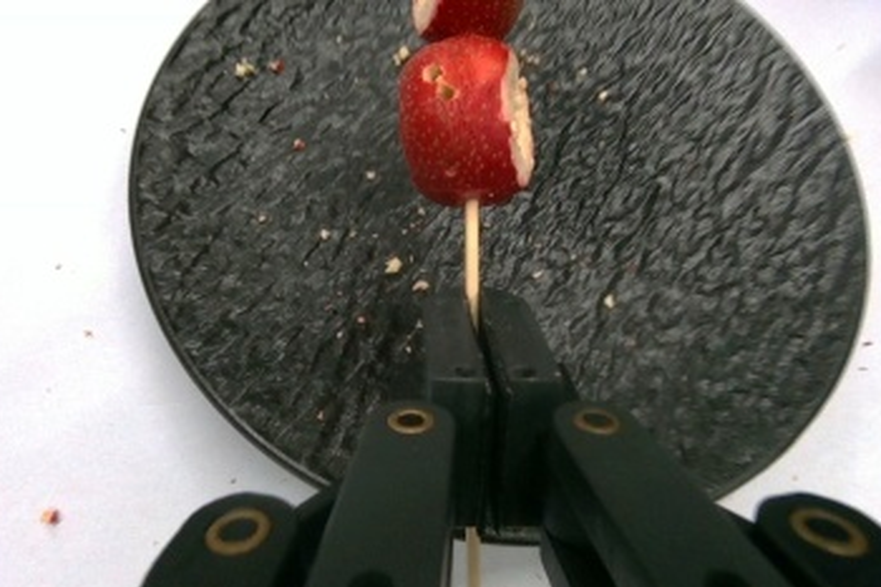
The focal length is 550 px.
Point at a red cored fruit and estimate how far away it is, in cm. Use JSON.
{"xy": [464, 107], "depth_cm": 9.0}
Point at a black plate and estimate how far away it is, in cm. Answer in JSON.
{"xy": [675, 248], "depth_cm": 16.1}
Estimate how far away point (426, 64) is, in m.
0.09
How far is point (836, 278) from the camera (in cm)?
15.0
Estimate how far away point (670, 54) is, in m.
0.18
